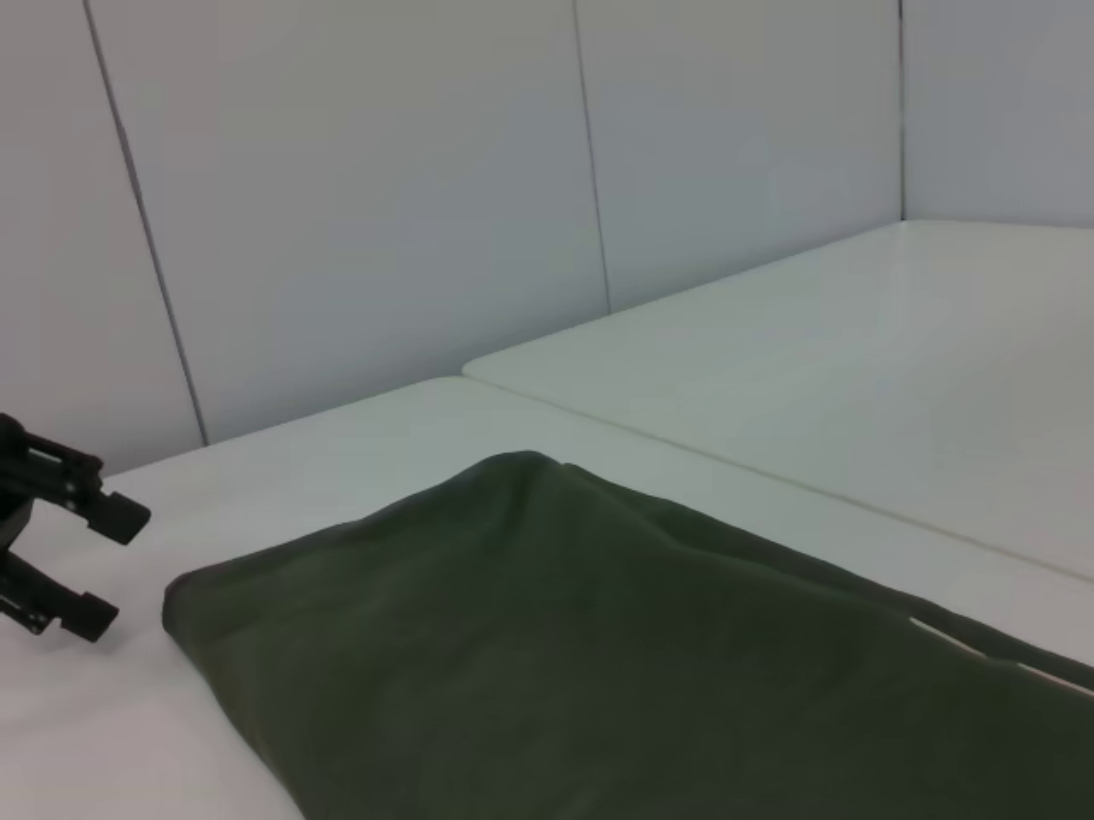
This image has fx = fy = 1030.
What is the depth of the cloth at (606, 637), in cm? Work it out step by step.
Actual span ~ 35.7 cm
Edge pixels: (173, 637), (1005, 637)
Span in the image = 1005 - 173 = 832 px
Depth = focal length * actual span / span in the image = 1030 * 35.7 / 832 = 44.2 cm
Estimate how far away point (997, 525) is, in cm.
48.0
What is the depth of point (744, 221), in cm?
102.8
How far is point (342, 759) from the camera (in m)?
0.377
